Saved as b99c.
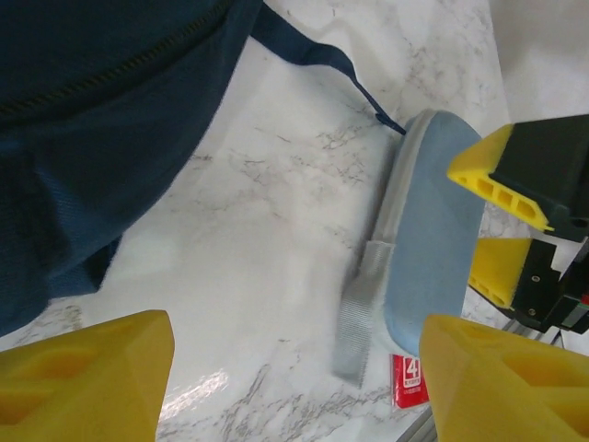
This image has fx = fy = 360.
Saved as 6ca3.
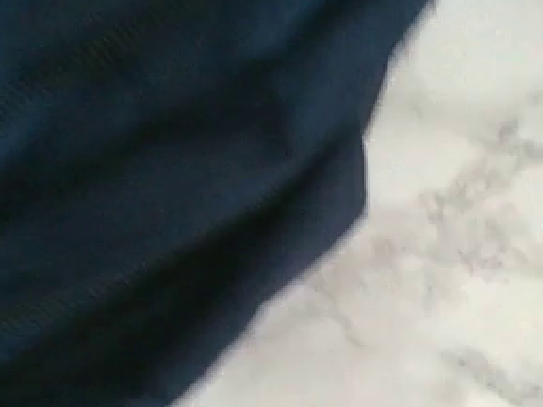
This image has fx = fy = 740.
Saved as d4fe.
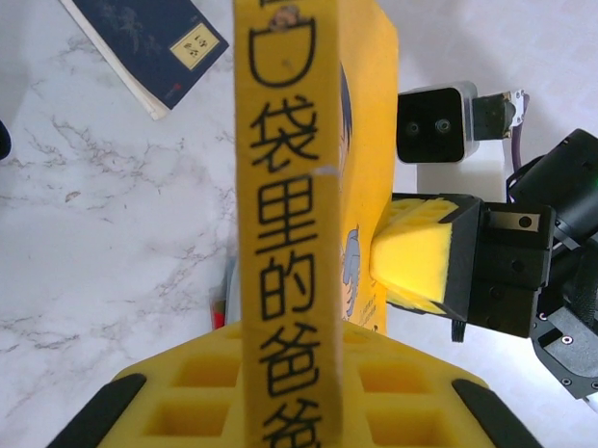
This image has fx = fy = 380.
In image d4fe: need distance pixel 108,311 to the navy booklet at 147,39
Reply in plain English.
About 0.276 metres apart.
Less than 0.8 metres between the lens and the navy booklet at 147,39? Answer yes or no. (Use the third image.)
yes
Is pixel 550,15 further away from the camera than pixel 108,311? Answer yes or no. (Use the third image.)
yes
